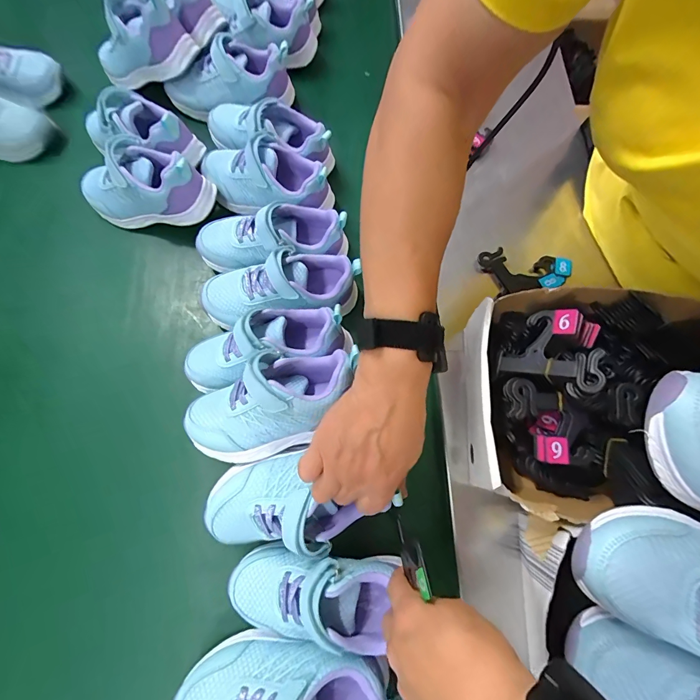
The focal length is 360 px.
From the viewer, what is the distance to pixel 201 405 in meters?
0.347

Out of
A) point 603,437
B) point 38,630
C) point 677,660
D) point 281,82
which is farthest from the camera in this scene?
point 281,82

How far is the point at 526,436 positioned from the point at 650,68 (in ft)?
0.987

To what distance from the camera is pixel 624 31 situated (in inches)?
6.63

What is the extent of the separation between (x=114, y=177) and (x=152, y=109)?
13.4cm

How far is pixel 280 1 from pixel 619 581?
79.7 centimetres

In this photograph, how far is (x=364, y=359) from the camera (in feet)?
0.879

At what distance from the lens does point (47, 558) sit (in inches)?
15.95

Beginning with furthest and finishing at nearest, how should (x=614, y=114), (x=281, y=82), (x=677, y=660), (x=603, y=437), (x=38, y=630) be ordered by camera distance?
1. (x=281, y=82)
2. (x=38, y=630)
3. (x=603, y=437)
4. (x=677, y=660)
5. (x=614, y=114)

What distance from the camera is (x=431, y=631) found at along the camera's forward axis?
20.7 centimetres

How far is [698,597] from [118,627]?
540 mm

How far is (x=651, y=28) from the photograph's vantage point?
159 millimetres

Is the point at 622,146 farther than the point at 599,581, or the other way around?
the point at 599,581

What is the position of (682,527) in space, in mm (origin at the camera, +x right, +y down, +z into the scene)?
(213, 114, 227)

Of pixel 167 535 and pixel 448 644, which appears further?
pixel 167 535

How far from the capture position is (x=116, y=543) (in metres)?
0.433

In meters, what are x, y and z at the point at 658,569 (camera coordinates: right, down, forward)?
(0.185, 0.132, 0.214)

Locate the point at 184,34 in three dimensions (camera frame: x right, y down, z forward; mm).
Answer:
(-221, -421, 475)

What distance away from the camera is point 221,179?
456mm

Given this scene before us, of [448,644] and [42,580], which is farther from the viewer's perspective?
[42,580]

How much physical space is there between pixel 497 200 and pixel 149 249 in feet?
1.607

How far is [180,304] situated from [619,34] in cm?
44.3

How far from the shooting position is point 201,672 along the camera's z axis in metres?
0.305
